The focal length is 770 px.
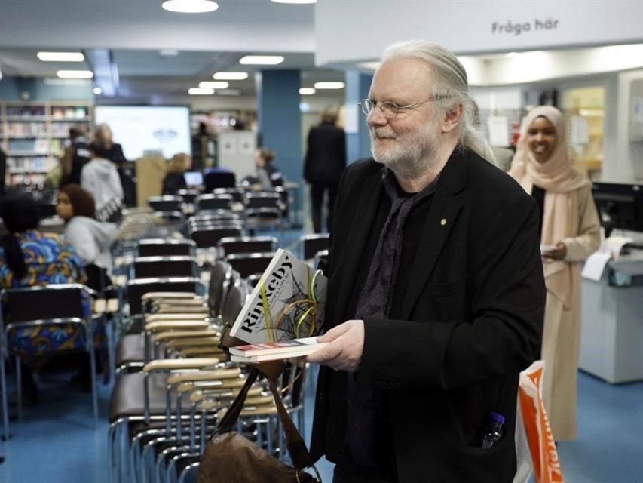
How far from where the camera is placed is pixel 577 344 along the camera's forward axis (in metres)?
3.74

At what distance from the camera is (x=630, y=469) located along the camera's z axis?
3.72m

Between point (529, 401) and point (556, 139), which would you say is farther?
point (556, 139)

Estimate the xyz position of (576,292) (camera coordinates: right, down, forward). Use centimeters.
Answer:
(123, 24, 371)

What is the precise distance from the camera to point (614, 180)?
26.5ft

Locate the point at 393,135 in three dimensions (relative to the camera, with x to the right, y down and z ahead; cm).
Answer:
(14, -21, 153)

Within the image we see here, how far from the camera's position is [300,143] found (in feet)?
44.6

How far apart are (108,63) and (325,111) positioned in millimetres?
4045

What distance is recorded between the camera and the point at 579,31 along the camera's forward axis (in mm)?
3797

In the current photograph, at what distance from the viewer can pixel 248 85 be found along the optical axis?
59.9 ft

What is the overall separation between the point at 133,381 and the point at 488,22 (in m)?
2.58

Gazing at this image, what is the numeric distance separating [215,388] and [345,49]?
253 cm

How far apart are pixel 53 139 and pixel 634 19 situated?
1328 cm

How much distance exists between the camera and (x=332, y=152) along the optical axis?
398 inches

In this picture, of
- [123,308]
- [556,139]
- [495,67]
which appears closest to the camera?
[556,139]

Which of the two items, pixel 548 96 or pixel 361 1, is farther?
pixel 548 96

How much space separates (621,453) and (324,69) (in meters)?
10.3

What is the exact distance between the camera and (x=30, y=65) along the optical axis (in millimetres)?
12509

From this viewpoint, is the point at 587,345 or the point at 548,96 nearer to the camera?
the point at 587,345

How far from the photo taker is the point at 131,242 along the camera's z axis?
7.80 metres

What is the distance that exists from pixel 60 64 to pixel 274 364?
463 inches

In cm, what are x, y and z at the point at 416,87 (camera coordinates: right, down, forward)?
(19, -30, 151)

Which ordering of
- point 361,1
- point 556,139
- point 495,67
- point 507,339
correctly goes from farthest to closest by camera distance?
point 495,67, point 361,1, point 556,139, point 507,339
